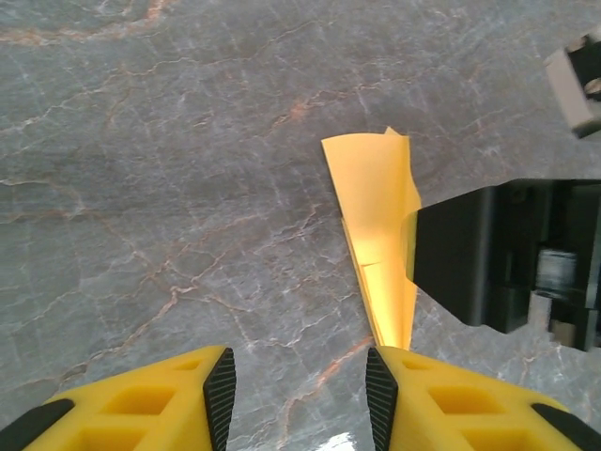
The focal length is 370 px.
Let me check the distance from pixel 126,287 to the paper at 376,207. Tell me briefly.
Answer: ~176 mm
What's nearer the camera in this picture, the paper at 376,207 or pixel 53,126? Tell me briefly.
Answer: Pixel 53,126, I think.
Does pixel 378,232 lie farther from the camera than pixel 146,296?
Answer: yes
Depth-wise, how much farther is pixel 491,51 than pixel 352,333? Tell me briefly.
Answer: by 150 mm
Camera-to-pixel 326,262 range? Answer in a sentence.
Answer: It's roughly 249 mm from the lens.
